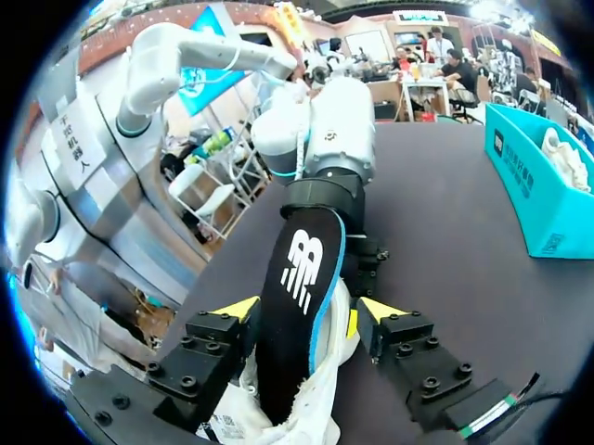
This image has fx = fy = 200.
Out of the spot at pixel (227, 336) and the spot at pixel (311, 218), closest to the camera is the spot at pixel (227, 336).
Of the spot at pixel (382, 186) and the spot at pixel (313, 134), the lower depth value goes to the spot at pixel (313, 134).
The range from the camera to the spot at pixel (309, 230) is 14 cm.
